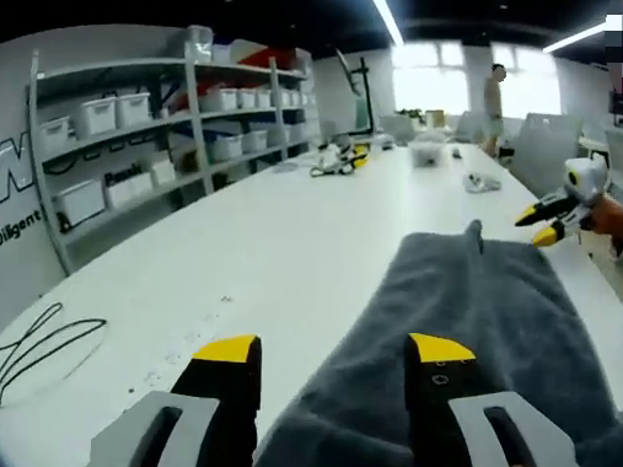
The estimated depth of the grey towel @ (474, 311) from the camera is 25 centimetres.
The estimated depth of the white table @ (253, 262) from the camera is 47 centimetres.
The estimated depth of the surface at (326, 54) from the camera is 484 centimetres.
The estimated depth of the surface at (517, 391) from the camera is 14 centimetres.
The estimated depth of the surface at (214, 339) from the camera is 30 centimetres.
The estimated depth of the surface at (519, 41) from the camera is 299 centimetres.
